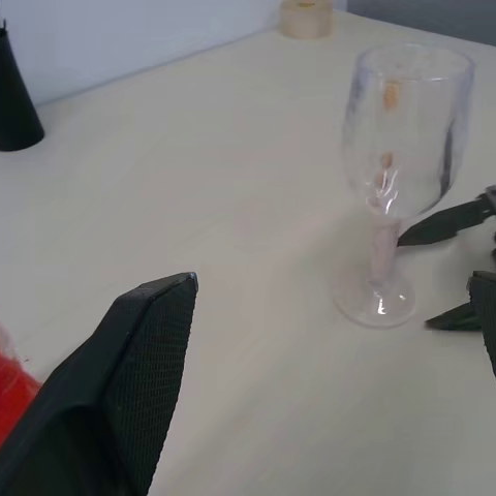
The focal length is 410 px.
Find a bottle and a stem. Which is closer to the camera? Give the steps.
Bottle: at (305, 18), depth ≈ 73.5 cm
Stem: at (385, 233), depth ≈ 27.6 cm
Compare the depths: 27.6 < 73.5
Answer: stem
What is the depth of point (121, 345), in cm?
6.4
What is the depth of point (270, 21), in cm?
77.6
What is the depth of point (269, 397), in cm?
25.9
